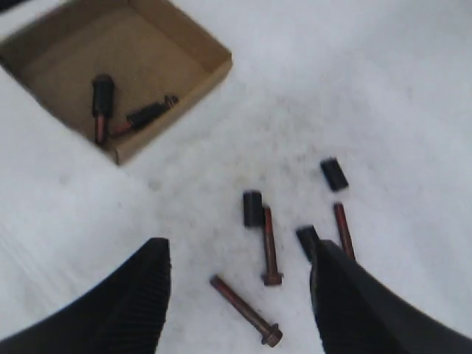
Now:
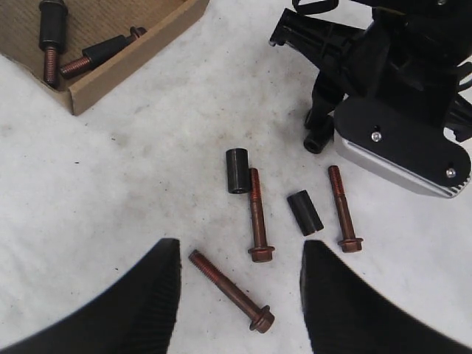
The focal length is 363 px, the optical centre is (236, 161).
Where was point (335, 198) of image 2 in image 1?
[340, 231]
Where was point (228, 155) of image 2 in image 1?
[244, 196]
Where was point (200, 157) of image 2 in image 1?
[220, 197]
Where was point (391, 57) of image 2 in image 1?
moved
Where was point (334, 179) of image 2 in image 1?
[339, 215]
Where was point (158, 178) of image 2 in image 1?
[185, 216]
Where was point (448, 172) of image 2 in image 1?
moved
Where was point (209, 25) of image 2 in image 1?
[227, 87]
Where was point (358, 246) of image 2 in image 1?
hidden
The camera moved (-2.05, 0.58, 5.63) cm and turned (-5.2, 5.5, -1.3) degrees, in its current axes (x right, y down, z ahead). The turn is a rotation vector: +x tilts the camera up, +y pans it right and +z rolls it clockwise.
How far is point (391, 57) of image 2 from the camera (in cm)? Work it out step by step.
Match in image 1: it moved, so can't triangulate
Depth by eye ≈ 21.0 cm
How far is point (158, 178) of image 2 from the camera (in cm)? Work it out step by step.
Match in image 1: (185, 216)
Lens distortion: small
With the camera's turn undone = (185, 216) rotated by (5.2, -5.5, 1.3) degrees = (149, 182)
Parallax in x = 149 - 158 = -9 px, too small to triangulate
Depth by eye ≈ 27.7 cm
